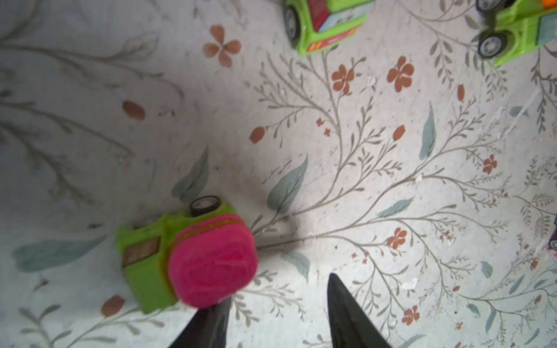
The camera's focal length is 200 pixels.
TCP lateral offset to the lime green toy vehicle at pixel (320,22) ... Right 1.6 centimeters.
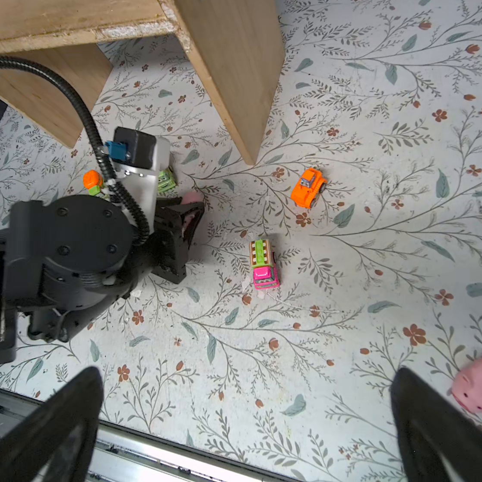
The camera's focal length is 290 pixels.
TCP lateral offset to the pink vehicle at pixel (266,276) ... Right 2.5 centimeters.
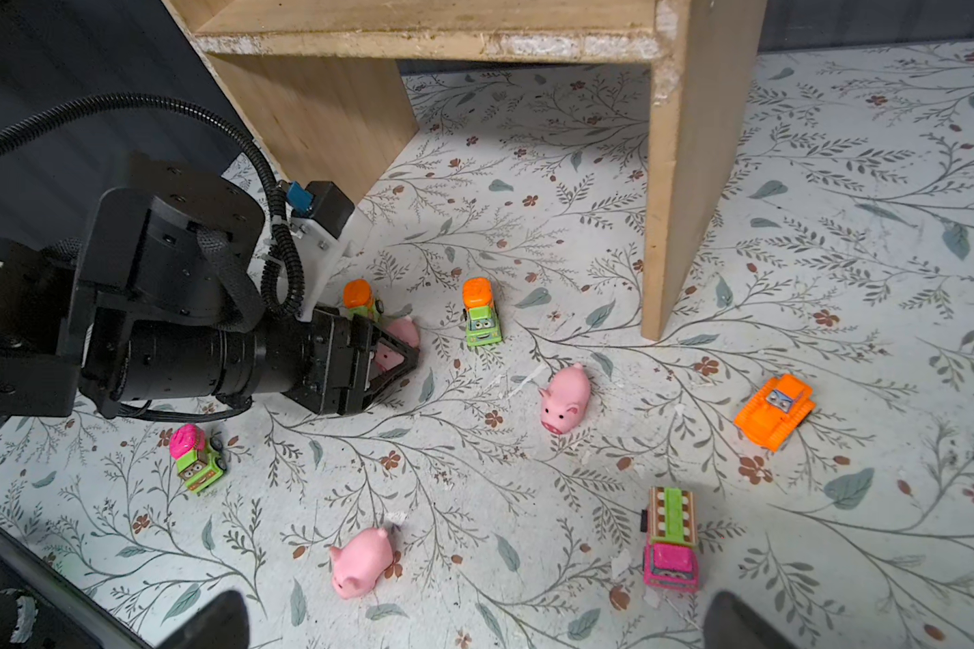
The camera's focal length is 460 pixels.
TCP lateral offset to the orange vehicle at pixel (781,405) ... Right 19.1 centimeters.
